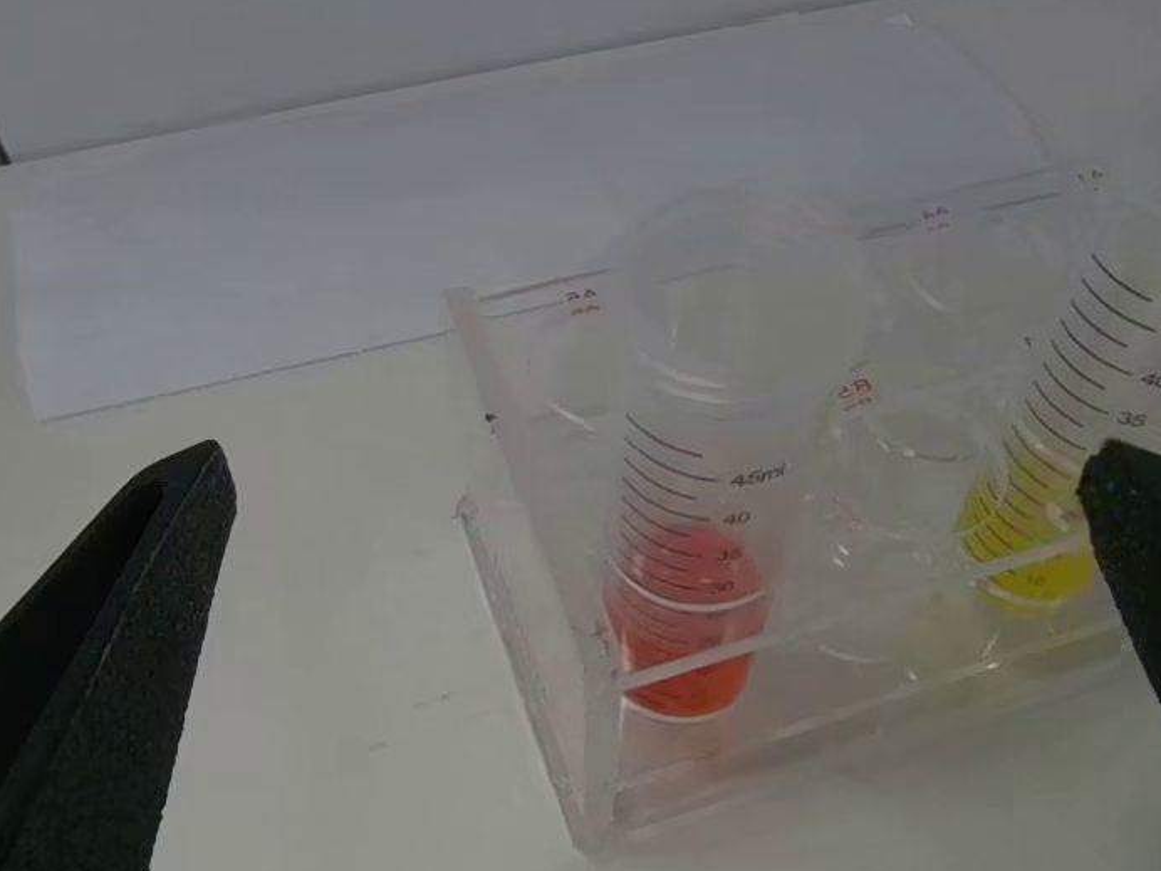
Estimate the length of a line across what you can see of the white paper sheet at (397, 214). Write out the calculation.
True span ~ 30.9 cm
Edges: (16, 298), (991, 84)
Span in the image = sqrt((991 - 16)**2 + (298 - 84)**2) = 998 px
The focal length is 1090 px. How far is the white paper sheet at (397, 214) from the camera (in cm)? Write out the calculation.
Distance from the camera = focal length * true span / span in the image = 1090 * 30.9 / 998 = 33.7 cm
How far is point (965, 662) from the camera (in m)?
0.237
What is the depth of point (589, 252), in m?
0.310
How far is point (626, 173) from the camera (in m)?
0.329
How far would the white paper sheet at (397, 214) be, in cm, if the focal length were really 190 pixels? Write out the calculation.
Distance from the camera = focal length * true span / span in the image = 190 * 30.9 / 998 = 5.9 cm
